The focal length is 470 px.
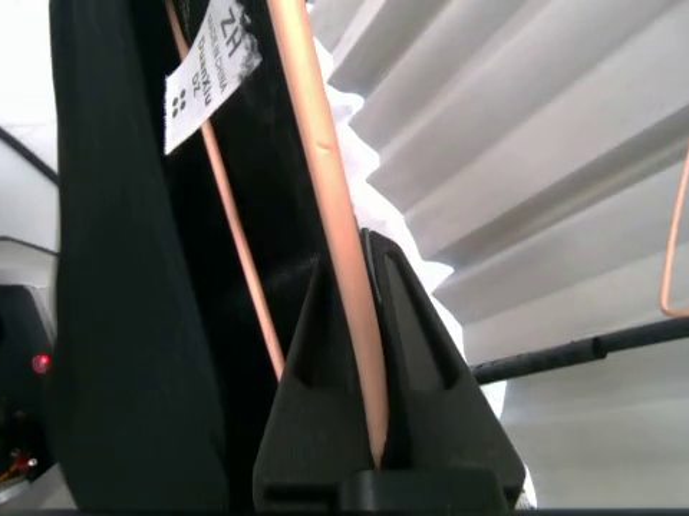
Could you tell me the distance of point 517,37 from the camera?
3.146 feet

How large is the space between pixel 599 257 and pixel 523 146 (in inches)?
10.89

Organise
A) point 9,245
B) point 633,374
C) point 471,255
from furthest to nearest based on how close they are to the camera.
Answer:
1. point 471,255
2. point 633,374
3. point 9,245

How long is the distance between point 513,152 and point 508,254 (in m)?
0.23

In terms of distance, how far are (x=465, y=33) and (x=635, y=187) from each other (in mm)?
502

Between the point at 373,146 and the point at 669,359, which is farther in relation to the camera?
the point at 373,146

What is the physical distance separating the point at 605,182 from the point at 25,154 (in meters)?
1.20

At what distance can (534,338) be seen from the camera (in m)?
1.05

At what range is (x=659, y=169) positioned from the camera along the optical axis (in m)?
0.82

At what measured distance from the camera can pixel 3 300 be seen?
26.83 inches

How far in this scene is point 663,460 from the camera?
2.964ft

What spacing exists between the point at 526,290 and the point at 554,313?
0.08 meters

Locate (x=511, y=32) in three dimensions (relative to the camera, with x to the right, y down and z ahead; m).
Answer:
(0.342, -0.467, 0.971)

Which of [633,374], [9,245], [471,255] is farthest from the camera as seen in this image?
[471,255]

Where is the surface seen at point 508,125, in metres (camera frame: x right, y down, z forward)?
(0.355, -0.290, 1.028)

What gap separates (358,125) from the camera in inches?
55.18

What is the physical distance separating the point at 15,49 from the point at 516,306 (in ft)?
4.32

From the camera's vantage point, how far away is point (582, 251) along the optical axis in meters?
0.94

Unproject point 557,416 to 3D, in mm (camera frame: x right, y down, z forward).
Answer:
(473, 354, 1058)

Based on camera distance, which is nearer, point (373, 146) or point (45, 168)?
point (45, 168)

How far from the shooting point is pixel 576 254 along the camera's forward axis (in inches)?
37.59

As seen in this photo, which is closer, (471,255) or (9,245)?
(9,245)

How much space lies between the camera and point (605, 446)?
38.78 inches
